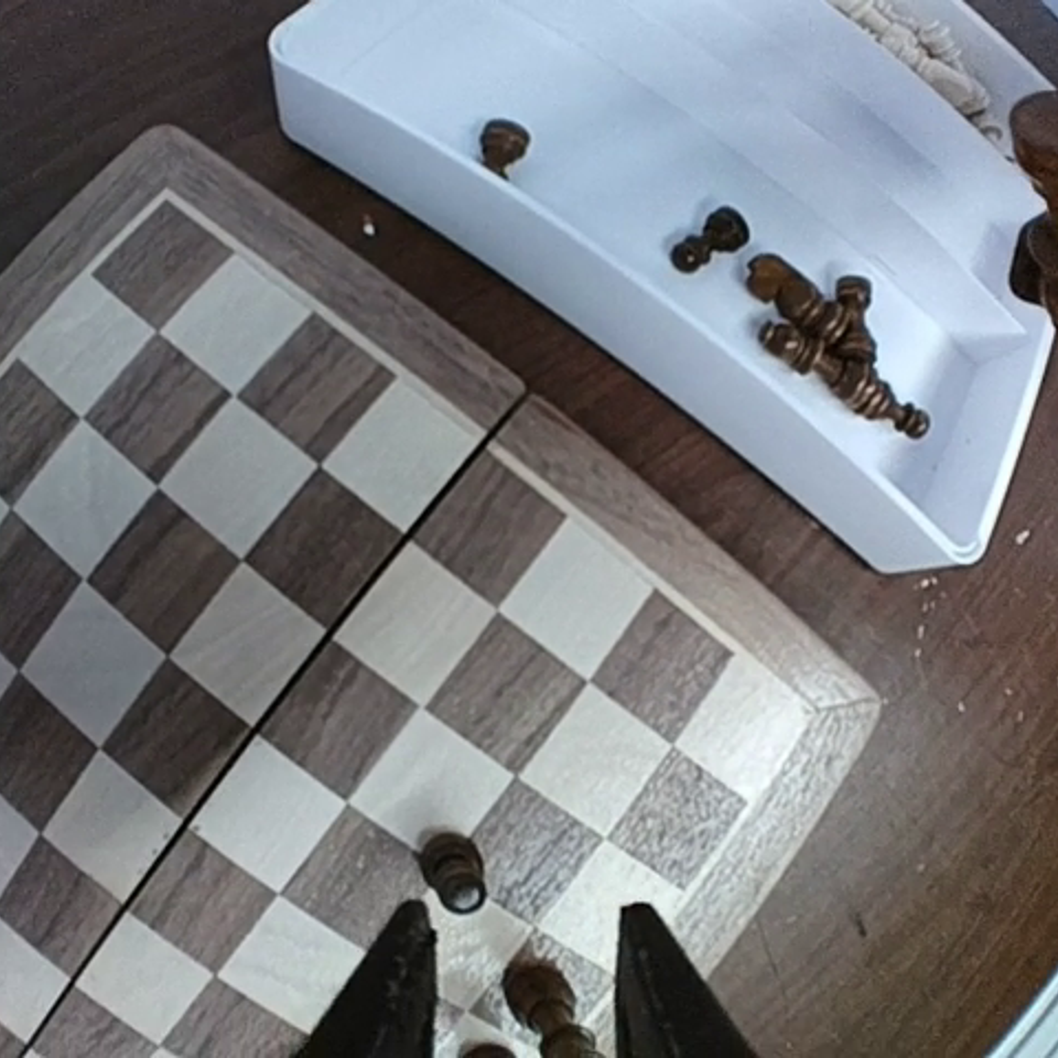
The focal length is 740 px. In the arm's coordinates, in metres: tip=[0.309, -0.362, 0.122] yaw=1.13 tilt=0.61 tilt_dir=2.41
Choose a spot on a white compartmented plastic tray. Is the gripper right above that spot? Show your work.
White compartmented plastic tray: pixel (664, 111)
Where the gripper would land: (459, 816)
Error right in the picture ≈ 0.071 m
Error up in the picture ≈ 0.238 m
Picture right, in the arm's axes = (cos(yaw), sin(yaw)) = (cos(1.13), sin(1.13)) = (0.427, 0.904)
Picture up, in the arm's axes = (-sin(yaw), cos(yaw)) = (-0.904, 0.427)
Move = error right × picture right + error up × picture up = 0.071 × (0.427, 0.904) + 0.238 × (-0.904, 0.427) = (-0.185, 0.166) m
Goal = tip + move = (0.309, -0.362) + (-0.185, 0.166) = (0.124, -0.196) m
Length of the move = √((-0.185)² + 0.166²) = 0.249 m
Lined up (within 0.02 m)? 0.249 ≥ 0.02, so no
